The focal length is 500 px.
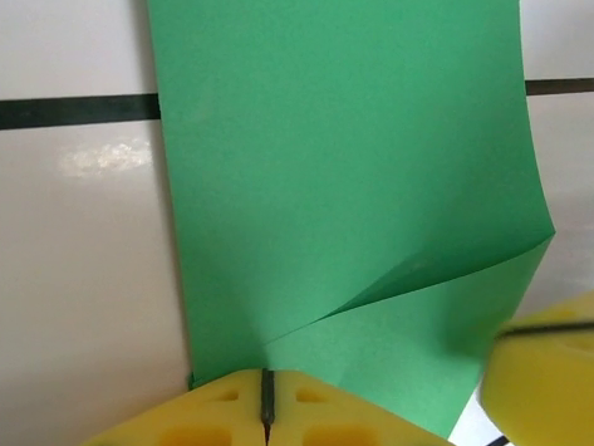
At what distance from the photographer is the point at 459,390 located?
132 millimetres

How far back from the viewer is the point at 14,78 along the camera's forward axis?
6.4cm

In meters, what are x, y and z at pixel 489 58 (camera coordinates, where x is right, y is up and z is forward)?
(0.046, 0.039, 0.121)

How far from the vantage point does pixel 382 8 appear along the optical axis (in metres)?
0.100

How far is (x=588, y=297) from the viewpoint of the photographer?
115mm

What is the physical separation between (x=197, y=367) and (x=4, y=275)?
3.6 cm

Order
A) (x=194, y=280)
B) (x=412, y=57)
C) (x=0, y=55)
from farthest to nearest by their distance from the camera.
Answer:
1. (x=412, y=57)
2. (x=194, y=280)
3. (x=0, y=55)

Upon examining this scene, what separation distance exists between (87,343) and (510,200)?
108mm

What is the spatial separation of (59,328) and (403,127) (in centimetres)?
7.7

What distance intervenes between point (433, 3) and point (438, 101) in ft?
0.068

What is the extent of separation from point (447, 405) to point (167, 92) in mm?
104

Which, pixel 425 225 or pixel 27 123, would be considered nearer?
pixel 27 123

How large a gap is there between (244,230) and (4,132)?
41 mm

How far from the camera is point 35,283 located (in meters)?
0.070

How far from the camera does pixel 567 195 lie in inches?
5.96

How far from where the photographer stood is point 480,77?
12.0cm

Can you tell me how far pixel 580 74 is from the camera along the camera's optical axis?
0.146 meters

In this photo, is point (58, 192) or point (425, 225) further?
point (425, 225)

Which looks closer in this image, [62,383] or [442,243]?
[62,383]

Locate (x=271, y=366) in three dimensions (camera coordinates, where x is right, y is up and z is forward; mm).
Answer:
(-5, -28, 97)

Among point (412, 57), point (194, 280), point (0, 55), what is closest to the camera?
point (0, 55)

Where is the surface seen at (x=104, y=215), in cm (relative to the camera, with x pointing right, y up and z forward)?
(-3.0, 0.1, 7.4)

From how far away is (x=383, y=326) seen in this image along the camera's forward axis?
11.2 cm
